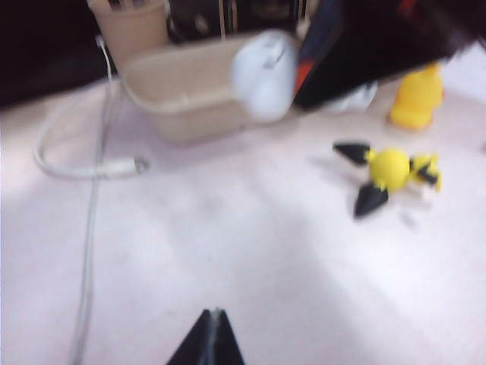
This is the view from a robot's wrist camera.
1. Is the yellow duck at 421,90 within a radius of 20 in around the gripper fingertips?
yes
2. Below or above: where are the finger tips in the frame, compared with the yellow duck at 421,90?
below
